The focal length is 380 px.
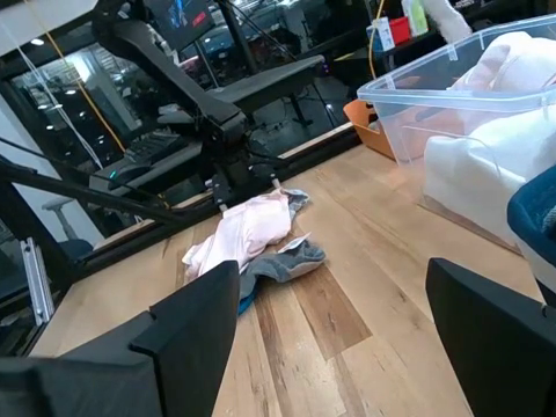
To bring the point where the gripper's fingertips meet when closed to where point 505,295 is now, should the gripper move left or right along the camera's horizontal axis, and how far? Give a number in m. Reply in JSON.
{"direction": "right", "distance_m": 0.030}

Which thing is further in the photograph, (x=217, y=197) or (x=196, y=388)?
(x=217, y=197)

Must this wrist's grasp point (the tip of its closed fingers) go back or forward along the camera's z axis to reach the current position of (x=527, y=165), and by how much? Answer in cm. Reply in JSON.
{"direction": "forward", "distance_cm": 15.7}

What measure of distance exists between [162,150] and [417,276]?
0.921m

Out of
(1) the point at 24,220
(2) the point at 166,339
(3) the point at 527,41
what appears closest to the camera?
(2) the point at 166,339

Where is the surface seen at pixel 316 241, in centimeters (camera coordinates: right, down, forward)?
(5.0, 4.1, 47.1)

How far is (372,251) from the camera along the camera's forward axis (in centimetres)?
40.0

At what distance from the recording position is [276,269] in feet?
1.357

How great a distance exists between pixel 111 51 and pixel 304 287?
0.557m

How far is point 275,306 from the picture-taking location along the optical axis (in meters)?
0.389

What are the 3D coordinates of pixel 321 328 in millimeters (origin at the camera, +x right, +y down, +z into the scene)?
(39, 107, 332)

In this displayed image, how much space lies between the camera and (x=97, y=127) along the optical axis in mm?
3532

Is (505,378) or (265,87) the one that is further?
(265,87)

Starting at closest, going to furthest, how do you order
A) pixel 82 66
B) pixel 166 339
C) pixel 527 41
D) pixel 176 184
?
pixel 166 339 < pixel 527 41 < pixel 176 184 < pixel 82 66

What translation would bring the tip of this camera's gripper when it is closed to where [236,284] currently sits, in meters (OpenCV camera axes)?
(-0.029, 0.002, -0.005)

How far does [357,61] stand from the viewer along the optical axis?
247.8cm

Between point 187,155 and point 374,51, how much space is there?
163.0cm

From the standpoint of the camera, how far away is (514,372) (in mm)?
67

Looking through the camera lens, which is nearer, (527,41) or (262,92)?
(527,41)

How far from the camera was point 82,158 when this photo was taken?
3.572 metres

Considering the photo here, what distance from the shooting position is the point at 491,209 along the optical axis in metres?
0.310

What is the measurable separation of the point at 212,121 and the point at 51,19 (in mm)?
3373

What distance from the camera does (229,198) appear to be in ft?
2.279

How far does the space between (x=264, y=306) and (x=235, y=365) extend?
7.3 centimetres

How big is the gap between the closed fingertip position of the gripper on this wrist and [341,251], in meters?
0.324

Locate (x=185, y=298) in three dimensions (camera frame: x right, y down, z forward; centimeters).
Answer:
(-1.9, 1.9, 8.1)

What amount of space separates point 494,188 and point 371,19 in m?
2.357
